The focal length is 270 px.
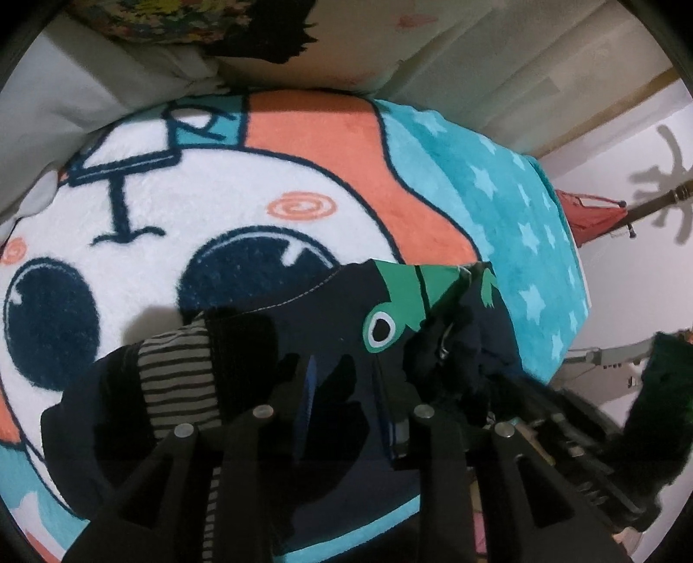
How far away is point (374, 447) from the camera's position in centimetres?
13.8

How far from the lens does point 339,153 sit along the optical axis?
0.642 ft

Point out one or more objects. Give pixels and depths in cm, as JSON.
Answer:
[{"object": "cartoon blanket", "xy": [259, 182], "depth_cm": 16.3}, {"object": "grey striped waistband", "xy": [182, 372], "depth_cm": 10.3}]

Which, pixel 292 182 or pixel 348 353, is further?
pixel 292 182

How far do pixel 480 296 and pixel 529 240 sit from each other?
234 millimetres

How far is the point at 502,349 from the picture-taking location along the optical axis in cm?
16.7

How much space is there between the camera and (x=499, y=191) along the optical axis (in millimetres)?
307

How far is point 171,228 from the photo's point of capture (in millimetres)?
134

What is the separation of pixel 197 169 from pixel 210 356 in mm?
123

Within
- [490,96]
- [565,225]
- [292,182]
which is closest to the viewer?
[292,182]

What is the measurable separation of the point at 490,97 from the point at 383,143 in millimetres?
252

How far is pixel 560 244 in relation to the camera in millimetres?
406

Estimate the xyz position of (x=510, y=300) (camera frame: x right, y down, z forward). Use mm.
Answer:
(180, 12, 250)

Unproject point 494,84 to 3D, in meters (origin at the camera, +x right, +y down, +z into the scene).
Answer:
(0.214, -0.294, 0.250)

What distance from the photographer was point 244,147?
163mm

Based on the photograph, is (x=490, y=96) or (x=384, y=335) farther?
(x=490, y=96)

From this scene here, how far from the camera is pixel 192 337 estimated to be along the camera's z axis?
110mm

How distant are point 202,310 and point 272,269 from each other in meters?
0.049
